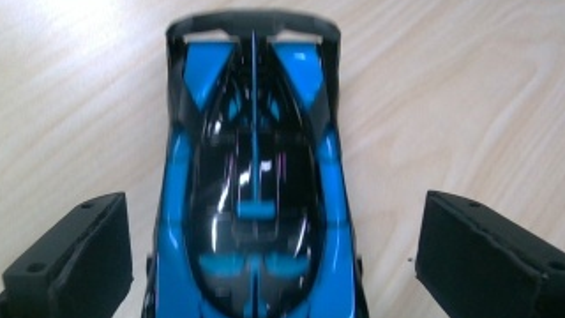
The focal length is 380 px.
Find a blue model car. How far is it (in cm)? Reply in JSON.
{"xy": [256, 317], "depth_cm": 10.6}
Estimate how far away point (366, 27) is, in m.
0.197
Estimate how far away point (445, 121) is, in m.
0.172
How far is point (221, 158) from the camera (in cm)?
12.5
